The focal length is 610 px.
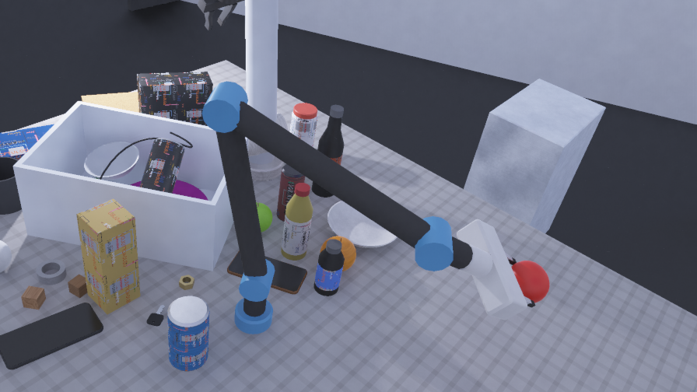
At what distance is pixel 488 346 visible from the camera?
3.906 feet

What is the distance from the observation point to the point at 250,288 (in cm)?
105.7

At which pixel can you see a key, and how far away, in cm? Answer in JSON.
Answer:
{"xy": [156, 317], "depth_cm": 111.5}

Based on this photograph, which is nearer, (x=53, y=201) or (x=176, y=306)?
(x=176, y=306)

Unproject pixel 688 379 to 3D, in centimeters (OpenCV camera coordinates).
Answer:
(66.9, 36.2, 120.4)

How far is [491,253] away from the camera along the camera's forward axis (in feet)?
3.098

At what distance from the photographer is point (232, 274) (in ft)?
4.038

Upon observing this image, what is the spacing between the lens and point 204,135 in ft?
4.405

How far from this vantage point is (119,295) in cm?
110.6

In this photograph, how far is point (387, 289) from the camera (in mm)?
1270

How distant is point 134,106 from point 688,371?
140.5 cm

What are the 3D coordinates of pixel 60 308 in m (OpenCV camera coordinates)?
(-0.519, 0.202, 1.102)

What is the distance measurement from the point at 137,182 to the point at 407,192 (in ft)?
2.130

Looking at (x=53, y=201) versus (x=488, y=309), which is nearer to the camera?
(x=488, y=309)

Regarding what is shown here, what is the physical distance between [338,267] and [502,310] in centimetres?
37.3

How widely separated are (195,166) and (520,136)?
4.122 ft

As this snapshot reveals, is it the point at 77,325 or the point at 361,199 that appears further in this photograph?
the point at 77,325

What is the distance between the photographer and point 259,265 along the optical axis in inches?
41.00

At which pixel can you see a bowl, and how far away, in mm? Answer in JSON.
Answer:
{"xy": [106, 155], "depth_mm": 1343}

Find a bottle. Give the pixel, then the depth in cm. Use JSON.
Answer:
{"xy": [297, 224], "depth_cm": 123.4}

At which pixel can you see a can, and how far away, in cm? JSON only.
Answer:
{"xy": [162, 166], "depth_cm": 125.2}
